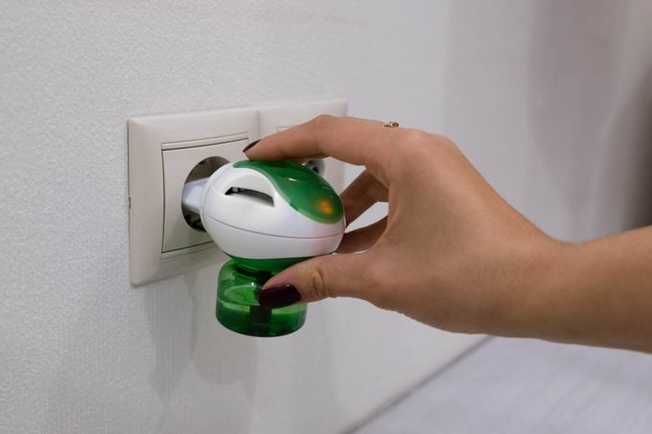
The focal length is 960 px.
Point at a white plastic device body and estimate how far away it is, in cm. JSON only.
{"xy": [257, 217], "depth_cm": 45.9}
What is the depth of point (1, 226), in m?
0.43
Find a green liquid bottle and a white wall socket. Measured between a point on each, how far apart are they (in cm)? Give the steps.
Green liquid bottle: at (247, 305), depth ≈ 49.1 cm
White wall socket: at (174, 165), depth ≈ 49.1 cm
Gap in the image plane ≈ 8.1 cm
Depth gap = 49.1 − 49.1 = 0.0 cm
Total distance = √(gap in the image plane² + depth gap²) = √(8.1² + 0.0²) = 8.1 cm
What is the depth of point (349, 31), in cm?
58.9
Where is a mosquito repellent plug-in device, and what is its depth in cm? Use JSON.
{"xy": [264, 234], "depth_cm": 45.8}
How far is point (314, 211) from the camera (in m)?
0.47
